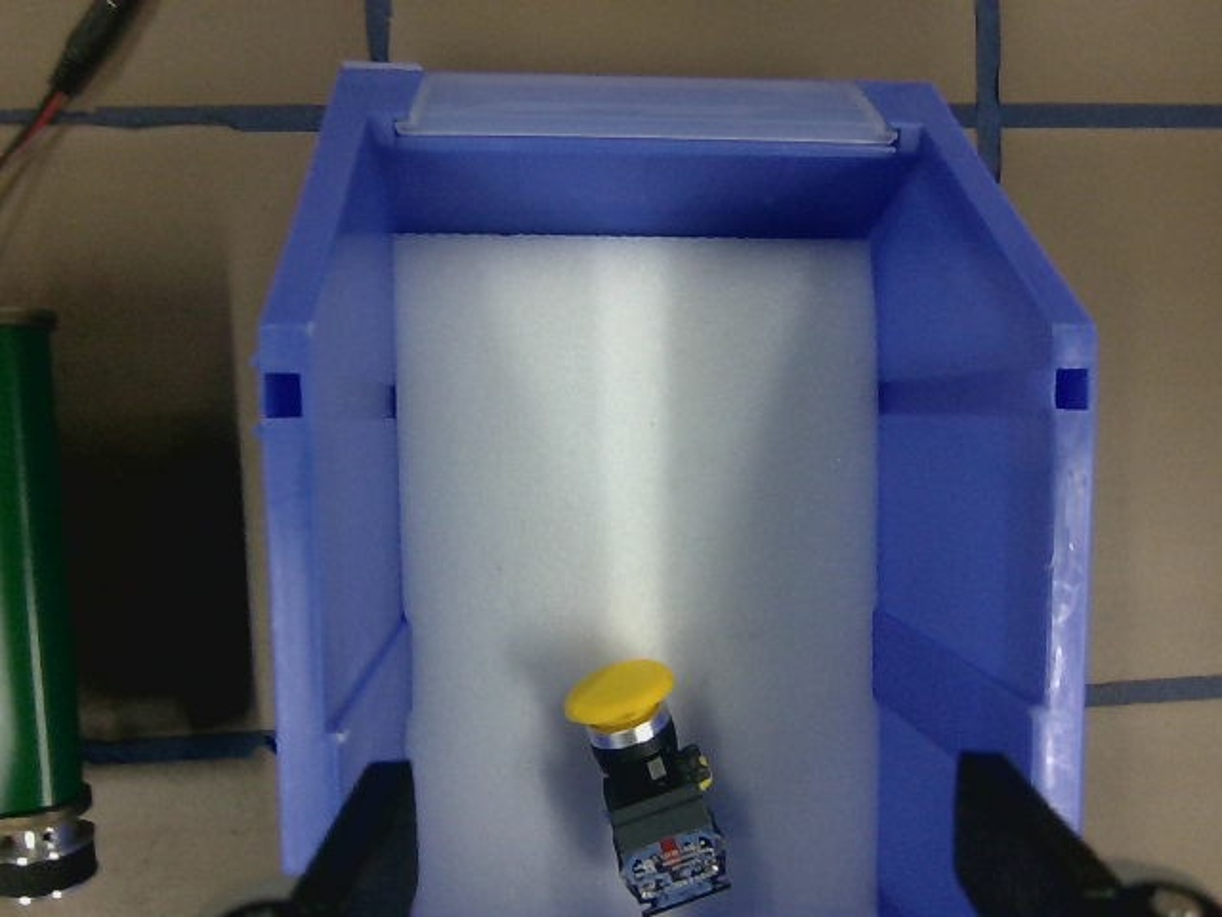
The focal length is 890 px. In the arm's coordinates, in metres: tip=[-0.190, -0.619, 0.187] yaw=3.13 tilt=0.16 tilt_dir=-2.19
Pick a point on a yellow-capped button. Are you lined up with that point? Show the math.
Yellow-capped button: at (621, 696)
Where the gripper would land: (608, 625)
Gap right in the image ≈ 0.002 m
Gap up in the image ≈ -0.020 m
Image right, in the arm's axes = (cos(yaw), sin(yaw)) = (cos(3.13), sin(3.13)) = (-1.000, 0.012)
Image up, in the arm's axes = (-sin(yaw), cos(yaw)) = (-0.012, -1.000)
Move = gap right · image right + gap up · image up = 0.002 · (-1.000, 0.012) + (-0.020) · (-0.012, -1.000) = (-0.002, 0.020) m
New position = tip + move = (-0.190, -0.619) + (-0.002, 0.020) = (-0.192, -0.599) m
Distance to move = √((-0.002)² + 0.020²) = 0.02010 m
Lined up (within 0.02 m)? 0.02010 ≥ 0.02, so no
